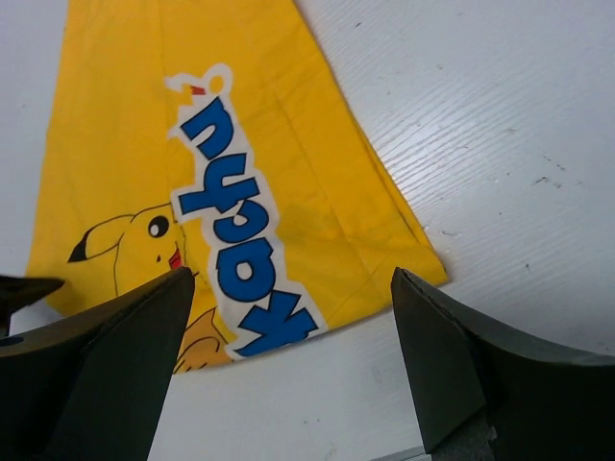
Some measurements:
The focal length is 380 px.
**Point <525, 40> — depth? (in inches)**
9 in

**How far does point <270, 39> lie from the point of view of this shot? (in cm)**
31 cm

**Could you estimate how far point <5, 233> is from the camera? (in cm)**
51 cm

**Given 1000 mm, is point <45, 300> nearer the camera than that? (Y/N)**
Y

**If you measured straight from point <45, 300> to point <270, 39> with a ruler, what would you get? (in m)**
0.42 m

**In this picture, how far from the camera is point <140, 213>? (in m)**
0.39 m

